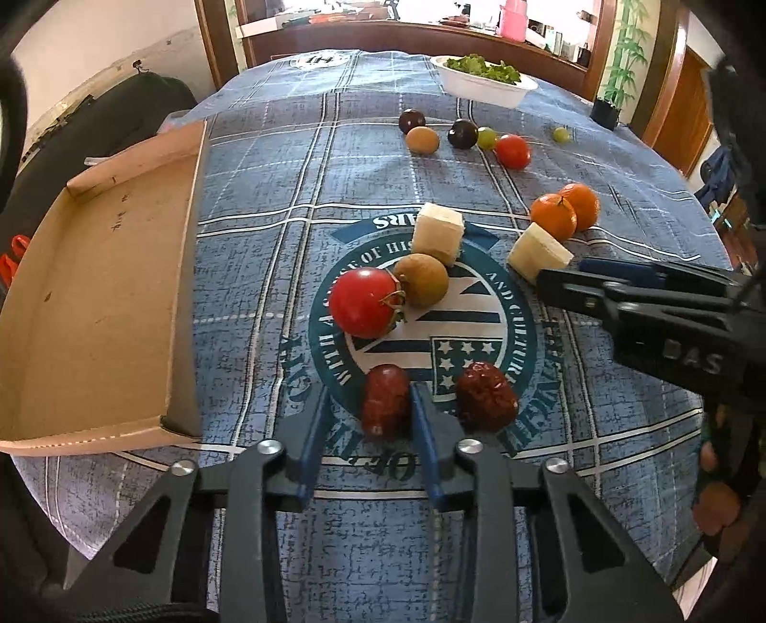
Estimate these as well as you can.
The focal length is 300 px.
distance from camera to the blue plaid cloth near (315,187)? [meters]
~0.204 meters

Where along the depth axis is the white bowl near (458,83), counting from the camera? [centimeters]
~27.5 centimeters

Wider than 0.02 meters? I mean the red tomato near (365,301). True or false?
true

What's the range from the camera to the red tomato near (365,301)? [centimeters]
~12.3 centimeters

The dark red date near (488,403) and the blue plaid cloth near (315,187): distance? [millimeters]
~184 millimeters

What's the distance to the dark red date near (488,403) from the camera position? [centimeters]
~10.9 centimeters

